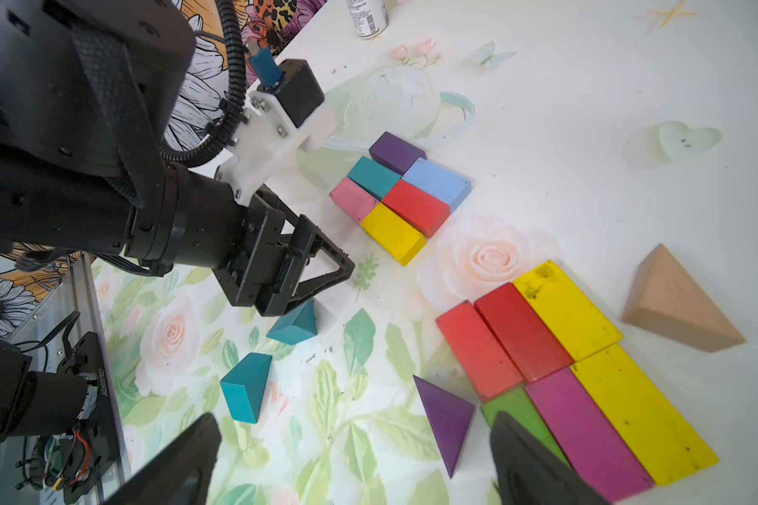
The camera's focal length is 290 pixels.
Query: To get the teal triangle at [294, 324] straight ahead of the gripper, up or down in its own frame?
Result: down
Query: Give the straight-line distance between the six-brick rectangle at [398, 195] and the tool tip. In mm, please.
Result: about 218 mm
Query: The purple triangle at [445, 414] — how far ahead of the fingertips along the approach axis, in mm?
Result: about 58 mm
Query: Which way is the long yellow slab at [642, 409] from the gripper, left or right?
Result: right
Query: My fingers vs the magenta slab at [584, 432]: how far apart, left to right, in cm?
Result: 13.0 cm right
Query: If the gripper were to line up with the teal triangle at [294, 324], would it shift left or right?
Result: left
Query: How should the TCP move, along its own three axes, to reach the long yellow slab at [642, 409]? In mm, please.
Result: 157 mm right, 49 mm down and 44 mm forward
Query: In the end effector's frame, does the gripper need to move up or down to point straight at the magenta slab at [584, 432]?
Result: down
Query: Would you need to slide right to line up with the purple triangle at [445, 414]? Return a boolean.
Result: true
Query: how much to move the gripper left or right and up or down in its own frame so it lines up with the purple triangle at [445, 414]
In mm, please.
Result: 57 mm right and 72 mm down
